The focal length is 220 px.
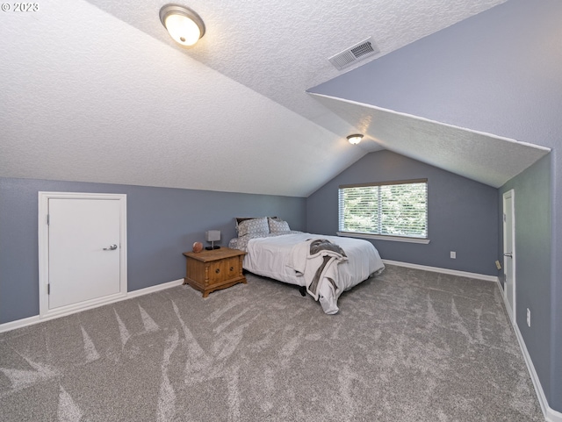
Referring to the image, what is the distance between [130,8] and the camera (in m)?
1.41

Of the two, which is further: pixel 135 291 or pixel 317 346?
pixel 135 291

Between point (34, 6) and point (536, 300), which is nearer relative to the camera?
point (34, 6)

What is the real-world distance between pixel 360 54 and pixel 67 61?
7.45 feet

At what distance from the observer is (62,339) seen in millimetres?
2170

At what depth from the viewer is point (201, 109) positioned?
2434mm

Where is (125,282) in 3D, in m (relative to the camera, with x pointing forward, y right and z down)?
(3.14, -2.23, 1.02)

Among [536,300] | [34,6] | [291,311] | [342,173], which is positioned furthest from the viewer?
[342,173]

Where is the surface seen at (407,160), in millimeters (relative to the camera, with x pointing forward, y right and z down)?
(4711, 2701, -1091)

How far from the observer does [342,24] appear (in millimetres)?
1537

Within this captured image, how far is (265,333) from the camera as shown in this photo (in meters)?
2.27

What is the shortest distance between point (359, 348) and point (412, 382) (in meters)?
0.47

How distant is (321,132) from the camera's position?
367 centimetres

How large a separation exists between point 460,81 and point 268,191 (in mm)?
3990

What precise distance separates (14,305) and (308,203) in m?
5.64

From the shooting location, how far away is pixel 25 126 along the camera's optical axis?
1.99 m

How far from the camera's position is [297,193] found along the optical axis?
19.5 ft

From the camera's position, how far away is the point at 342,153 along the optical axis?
15.7ft

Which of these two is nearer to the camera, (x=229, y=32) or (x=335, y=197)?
(x=229, y=32)

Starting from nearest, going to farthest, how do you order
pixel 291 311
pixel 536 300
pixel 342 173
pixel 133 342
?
pixel 536 300, pixel 133 342, pixel 291 311, pixel 342 173

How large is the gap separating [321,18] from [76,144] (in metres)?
2.64

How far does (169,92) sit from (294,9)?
1374mm

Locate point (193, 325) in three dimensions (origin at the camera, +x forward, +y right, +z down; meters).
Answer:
(2.42, -0.96, 1.27)
